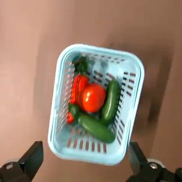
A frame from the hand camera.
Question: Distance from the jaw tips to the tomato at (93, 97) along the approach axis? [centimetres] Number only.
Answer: 27.0

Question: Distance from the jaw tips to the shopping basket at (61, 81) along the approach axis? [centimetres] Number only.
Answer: 19.7

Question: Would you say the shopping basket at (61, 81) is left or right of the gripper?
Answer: left

